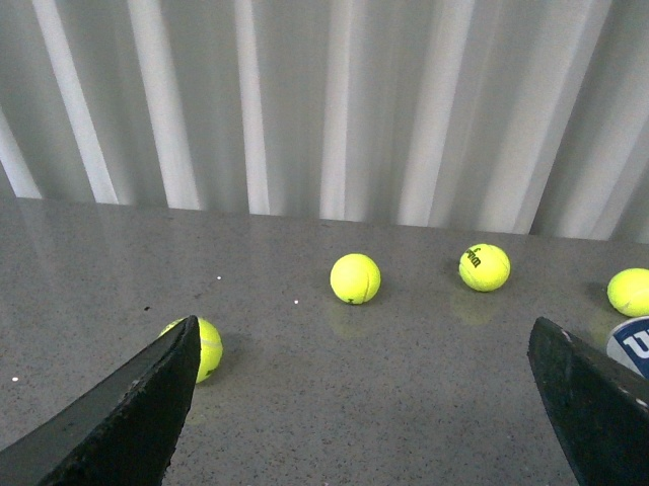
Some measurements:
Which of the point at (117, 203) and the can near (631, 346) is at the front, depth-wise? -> The can near (631, 346).
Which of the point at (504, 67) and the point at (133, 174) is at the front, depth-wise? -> The point at (504, 67).
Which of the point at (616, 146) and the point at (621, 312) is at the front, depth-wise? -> The point at (621, 312).
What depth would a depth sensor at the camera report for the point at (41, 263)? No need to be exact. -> 59 cm.
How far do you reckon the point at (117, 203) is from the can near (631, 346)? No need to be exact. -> 82 cm.
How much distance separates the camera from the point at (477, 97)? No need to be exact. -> 64 cm.
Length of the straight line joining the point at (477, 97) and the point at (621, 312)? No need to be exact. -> 38 cm.
